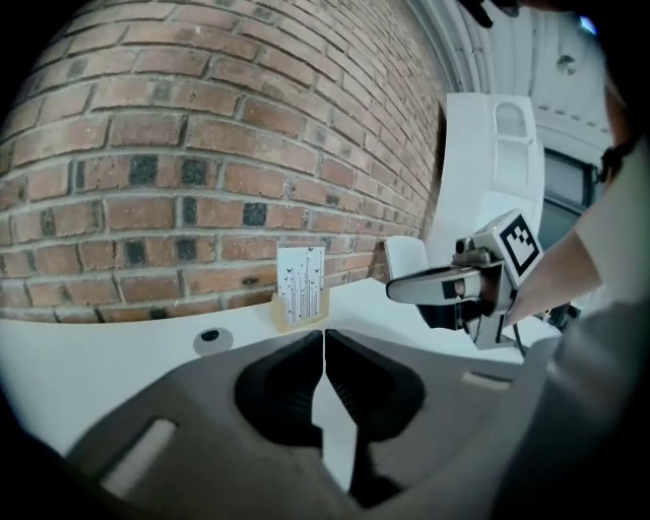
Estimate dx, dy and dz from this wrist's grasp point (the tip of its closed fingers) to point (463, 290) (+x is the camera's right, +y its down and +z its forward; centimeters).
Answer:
(13.2, -2.0, 1.2)

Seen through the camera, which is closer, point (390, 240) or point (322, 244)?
point (322, 244)

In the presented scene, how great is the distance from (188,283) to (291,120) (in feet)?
1.132

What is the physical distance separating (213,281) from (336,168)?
1.150 feet

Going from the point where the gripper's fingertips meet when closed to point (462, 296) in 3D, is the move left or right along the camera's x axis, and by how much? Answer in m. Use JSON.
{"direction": "right", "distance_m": 0.132}

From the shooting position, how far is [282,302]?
23.5 centimetres

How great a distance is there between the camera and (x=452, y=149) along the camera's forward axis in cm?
62.9

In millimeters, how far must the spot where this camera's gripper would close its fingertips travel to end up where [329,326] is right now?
180

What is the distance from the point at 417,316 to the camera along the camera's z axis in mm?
340

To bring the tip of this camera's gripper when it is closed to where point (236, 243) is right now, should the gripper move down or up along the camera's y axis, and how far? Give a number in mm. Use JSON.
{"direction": "up", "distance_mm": 79}

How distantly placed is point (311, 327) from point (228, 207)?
0.250m

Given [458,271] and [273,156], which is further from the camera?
[273,156]

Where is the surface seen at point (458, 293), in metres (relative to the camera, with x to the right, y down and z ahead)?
(0.134, 0.036, 0.123)

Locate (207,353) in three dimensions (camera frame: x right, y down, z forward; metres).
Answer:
(-0.160, 0.133, 0.160)

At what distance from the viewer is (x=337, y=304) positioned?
1.148ft

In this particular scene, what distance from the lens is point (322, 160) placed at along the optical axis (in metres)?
0.297

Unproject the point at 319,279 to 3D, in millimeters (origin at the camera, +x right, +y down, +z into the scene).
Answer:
(-10, 41, 280)

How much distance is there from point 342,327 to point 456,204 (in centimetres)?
91.5

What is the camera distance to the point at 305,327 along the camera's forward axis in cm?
26.0

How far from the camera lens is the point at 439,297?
13.3cm

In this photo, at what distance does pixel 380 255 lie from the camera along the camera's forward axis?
0.605 metres

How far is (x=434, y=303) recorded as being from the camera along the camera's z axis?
136mm

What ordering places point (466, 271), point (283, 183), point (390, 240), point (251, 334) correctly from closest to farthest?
1. point (466, 271)
2. point (251, 334)
3. point (283, 183)
4. point (390, 240)

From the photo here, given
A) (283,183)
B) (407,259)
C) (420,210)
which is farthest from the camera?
(420,210)

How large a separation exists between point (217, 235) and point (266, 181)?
0.124m

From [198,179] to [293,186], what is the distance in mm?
164

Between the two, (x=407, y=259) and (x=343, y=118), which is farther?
(x=407, y=259)
